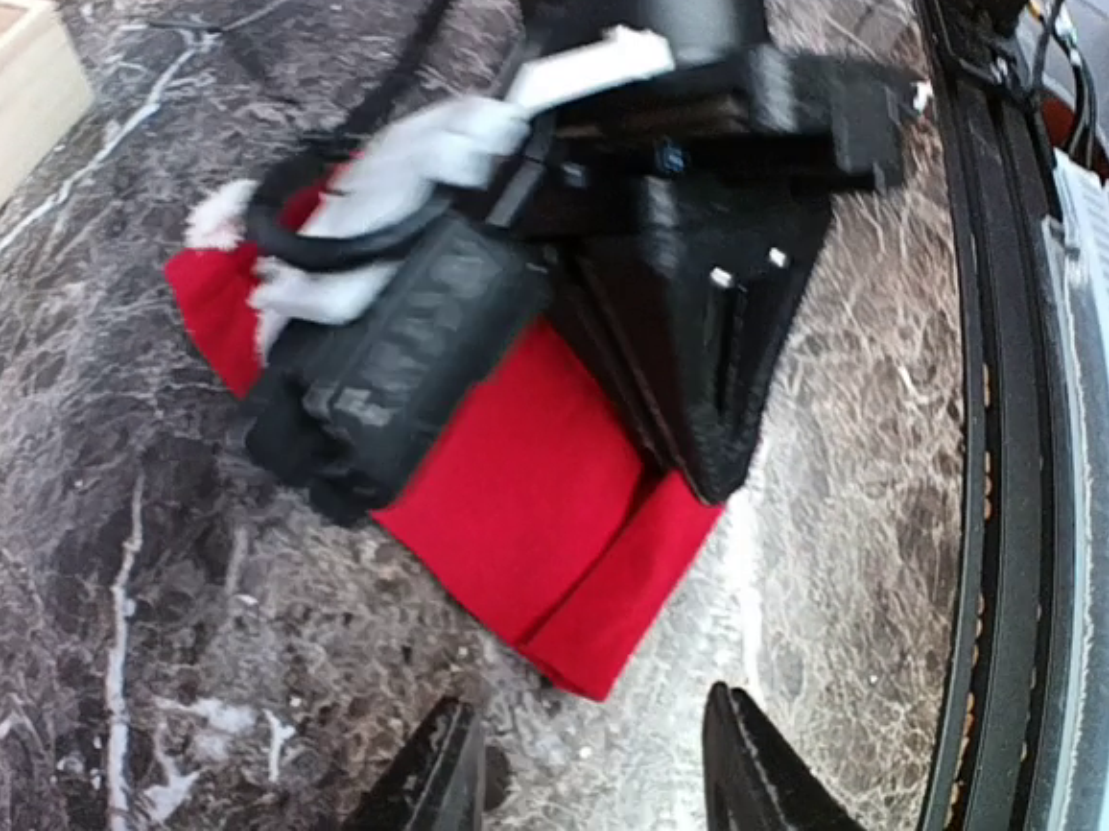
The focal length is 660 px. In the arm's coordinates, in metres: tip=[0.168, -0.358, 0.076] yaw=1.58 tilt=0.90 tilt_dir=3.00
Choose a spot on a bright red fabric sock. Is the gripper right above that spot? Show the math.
Bright red fabric sock: at (538, 513)
Where the gripper would land: (541, 704)
Error right in the image ~ -0.003 m
Error up in the image ~ 0.047 m
Image right, in the arm's axes = (cos(yaw), sin(yaw)) = (cos(1.58), sin(1.58)) = (-0.009, 1.000)
Image up, in the arm's axes = (-sin(yaw), cos(yaw)) = (-1.000, -0.009)
Move = error right * image right + error up * image up = -0.003 * (-0.009, 1.000) + 0.047 * (-1.000, -0.009) = (-0.047, -0.003) m
New position = tip + move = (0.168, -0.358) + (-0.047, -0.003) = (0.121, -0.361) m
Length of the move = sqrt((-0.047)**2 + (-0.003)**2) = 0.047 m
Lined up (within 0.02 m)? 0.047 >= 0.02, so no
